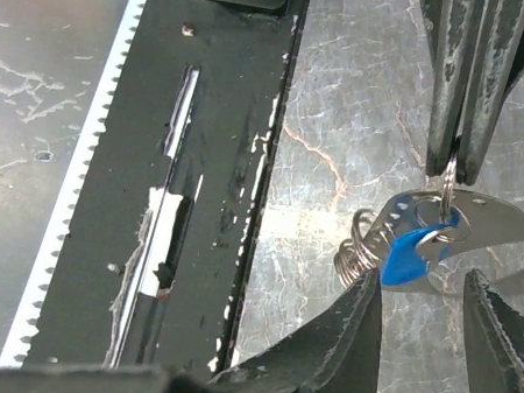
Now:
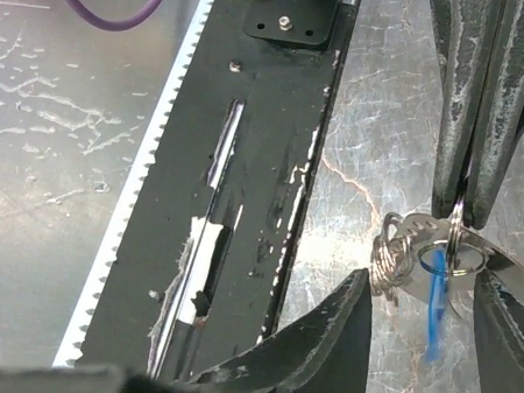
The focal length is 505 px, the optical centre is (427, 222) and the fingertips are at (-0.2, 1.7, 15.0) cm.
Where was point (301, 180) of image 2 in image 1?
[262, 149]
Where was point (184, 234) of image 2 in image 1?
[142, 206]
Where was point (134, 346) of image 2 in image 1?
[95, 321]
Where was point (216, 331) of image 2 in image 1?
[181, 303]
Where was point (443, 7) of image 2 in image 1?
out of view
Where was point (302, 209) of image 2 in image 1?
[265, 178]
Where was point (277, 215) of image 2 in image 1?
[239, 184]
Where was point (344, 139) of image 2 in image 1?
[305, 107]
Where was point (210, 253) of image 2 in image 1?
[170, 224]
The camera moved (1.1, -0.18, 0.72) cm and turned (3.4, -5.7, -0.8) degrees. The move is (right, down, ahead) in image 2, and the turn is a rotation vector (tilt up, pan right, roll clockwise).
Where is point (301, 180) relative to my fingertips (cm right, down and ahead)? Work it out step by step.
Match in image 1: (262, 149)
Lens distortion: small
Corrected for the turn = (262, 149) rotated by (-3.4, 5.7, 0.8) degrees = (318, 179)
Shift in x = 318 − 301 = 17 px
Pixels from centre = 318 − 427 = -109 px
Depth = (focal length × move right − pixels from centre × move ahead) ÷ shift = (505 × 1.1 − (-109) × 0.72) ÷ 17 = (555.5 − (-78.48)) ÷ 17 = 633.98 ÷ 17 = 37.3 cm
Right of the camera = (x − centre x) × depth ÷ focal length = (301 − 427) × 37.3 ÷ 505 = -9.3 cm
Down from the camera = (y − centre y) × depth ÷ focal length = (180 − 222) × 37.3 ÷ 505 = -3.1 cm
Offset = (right, down, depth) − fingertips = (-9.3, -3.1, 37.3) − (-0.2, 1.7, 15.0) = (-9.1, -4.8, 22.3) cm
Would the fingertips close on that exact spot? no
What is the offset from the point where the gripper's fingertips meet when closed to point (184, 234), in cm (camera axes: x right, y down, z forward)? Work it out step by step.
Match in image 1: (142, 206)
Lens distortion: small
Corrected for the turn = (142, 206) rotated by (-3.4, 5.7, 0.8) degrees = (205, 233)
Shift in x = 205 − 184 = 21 px
Pixels from centre = 205 − 427 = -222 px
Depth = (focal length × move right − pixels from centre × move ahead) ÷ shift = (505 × 1.1 − (-222) × 0.72) ÷ 21 = (555.5 − (-159.84)) ÷ 21 = 715.34 ÷ 21 = 34.1 cm
Right of the camera = (x − centre x) × depth ÷ focal length = (184 − 427) × 34.1 ÷ 505 = -16.4 cm
Down from the camera = (y − centre y) × depth ÷ focal length = (234 − 222) × 34.1 ÷ 505 = 0.8 cm
Offset = (right, down, depth) − fingertips = (-16.4, 0.8, 34.1) − (-0.2, 1.7, 15.0) = (-16.2, -0.9, 19.1) cm
Would the fingertips close on that exact spot? no
